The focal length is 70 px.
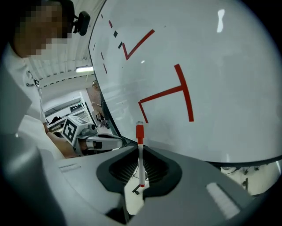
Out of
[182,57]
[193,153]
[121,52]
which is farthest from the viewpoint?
[121,52]

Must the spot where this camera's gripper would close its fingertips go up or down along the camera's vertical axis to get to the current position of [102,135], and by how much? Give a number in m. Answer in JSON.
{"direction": "down", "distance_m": 0.022}

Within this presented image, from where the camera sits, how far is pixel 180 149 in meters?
0.177

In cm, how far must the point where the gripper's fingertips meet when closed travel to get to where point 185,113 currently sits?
12.0

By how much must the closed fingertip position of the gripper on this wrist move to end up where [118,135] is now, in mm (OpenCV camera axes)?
(-190, 146, 440)

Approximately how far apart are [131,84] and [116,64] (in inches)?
4.65

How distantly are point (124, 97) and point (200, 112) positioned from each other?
0.844 feet

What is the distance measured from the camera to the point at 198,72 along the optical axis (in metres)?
0.084

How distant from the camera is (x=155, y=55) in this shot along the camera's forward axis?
0.120 meters

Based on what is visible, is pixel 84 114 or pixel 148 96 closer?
pixel 148 96

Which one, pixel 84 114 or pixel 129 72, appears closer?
pixel 129 72

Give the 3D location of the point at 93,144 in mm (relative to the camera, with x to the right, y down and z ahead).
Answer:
(-136, 89, 153)

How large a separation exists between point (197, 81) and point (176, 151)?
21.2cm

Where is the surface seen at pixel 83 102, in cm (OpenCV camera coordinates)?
(-180.1, -33.3, 165.2)

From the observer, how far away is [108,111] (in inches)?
19.51

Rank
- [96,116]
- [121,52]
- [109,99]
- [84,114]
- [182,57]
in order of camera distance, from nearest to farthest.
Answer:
[182,57], [121,52], [109,99], [84,114], [96,116]

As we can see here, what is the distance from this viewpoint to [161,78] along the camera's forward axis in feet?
0.448

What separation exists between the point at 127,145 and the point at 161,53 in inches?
17.75

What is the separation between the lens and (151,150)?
3.60 inches

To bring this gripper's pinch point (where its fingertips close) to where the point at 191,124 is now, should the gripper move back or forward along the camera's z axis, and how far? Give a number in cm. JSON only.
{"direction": "forward", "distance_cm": 2.4}

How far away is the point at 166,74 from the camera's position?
126 mm

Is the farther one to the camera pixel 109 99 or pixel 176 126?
pixel 109 99

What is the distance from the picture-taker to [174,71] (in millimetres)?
113

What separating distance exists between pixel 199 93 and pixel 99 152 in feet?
1.031

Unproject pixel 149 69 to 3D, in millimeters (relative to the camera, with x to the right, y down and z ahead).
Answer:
(21, -107, 145)

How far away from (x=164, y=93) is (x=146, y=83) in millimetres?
58

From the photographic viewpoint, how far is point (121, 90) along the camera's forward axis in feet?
0.864
